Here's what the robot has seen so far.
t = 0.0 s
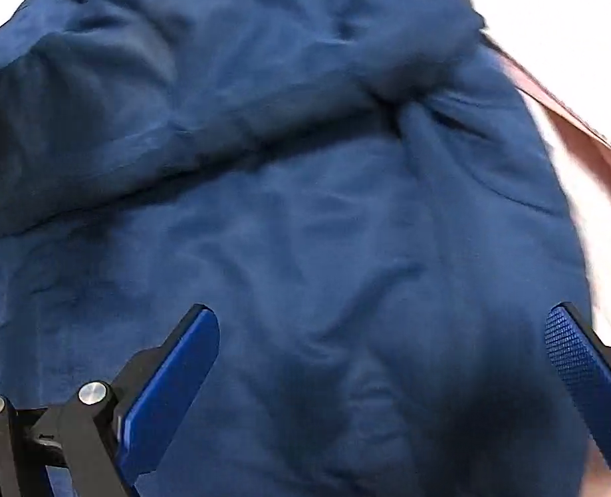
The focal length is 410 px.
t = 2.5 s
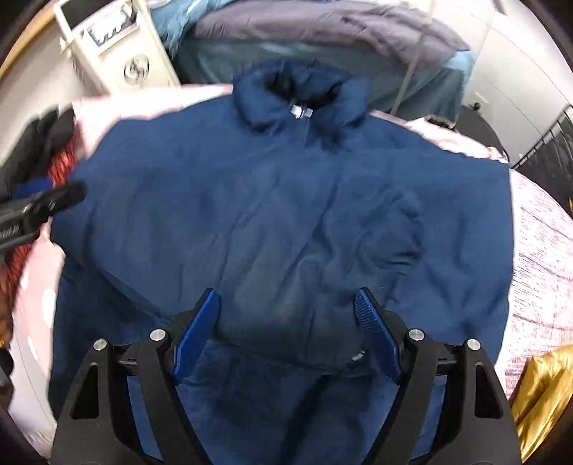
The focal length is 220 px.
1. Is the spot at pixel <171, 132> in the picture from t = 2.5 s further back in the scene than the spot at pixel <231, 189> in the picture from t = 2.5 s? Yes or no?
Yes
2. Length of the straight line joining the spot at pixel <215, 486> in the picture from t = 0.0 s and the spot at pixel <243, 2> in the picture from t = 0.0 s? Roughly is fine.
258 mm
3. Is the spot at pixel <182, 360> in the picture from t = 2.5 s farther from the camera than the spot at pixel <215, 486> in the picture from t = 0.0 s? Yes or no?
No
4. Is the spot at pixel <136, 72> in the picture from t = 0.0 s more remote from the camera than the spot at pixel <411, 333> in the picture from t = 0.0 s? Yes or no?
Yes
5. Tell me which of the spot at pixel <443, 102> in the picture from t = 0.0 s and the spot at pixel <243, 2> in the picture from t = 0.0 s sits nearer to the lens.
The spot at pixel <443, 102> in the picture from t = 0.0 s
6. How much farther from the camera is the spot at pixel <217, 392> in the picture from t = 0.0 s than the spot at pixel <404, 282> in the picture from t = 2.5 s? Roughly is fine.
42 mm
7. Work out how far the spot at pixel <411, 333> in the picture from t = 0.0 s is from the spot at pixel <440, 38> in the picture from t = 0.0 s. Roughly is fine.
122 mm
